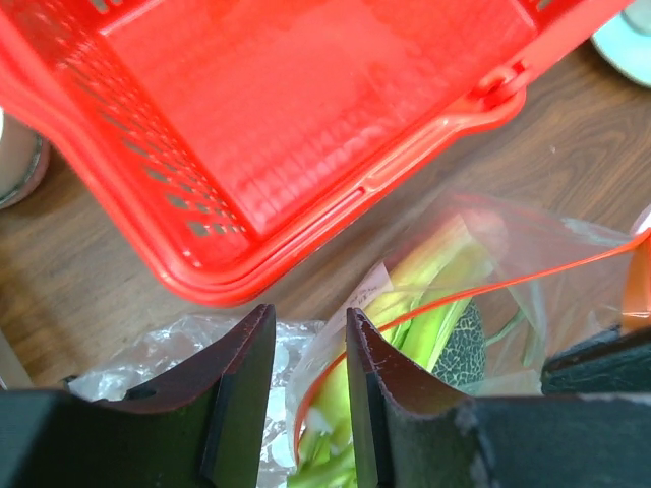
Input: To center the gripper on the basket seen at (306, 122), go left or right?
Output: left
